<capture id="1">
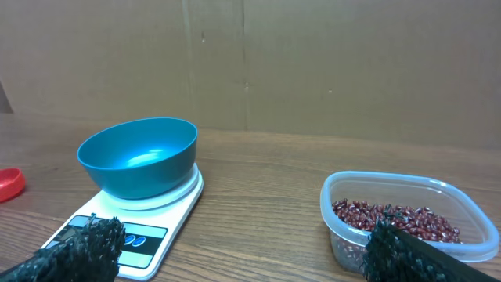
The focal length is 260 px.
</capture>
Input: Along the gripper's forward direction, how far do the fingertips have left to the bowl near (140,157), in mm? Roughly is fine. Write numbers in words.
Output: Three hundred seventeen millimetres
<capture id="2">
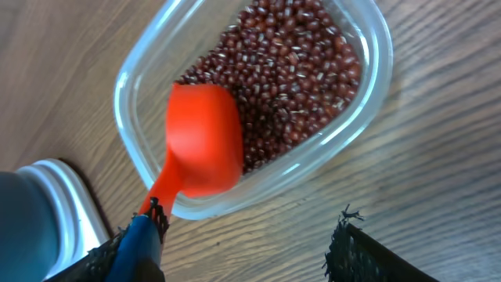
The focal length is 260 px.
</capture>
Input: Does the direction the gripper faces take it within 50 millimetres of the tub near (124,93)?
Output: No
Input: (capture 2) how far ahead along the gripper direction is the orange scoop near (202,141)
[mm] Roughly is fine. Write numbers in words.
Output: Forty-four millimetres
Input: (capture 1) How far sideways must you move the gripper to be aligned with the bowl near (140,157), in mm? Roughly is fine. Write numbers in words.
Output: Left by one hundred ninety-one millimetres
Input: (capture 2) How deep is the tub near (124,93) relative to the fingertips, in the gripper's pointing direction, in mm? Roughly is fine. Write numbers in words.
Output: Ninety-four millimetres
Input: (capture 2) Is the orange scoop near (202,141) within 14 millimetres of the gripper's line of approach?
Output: No
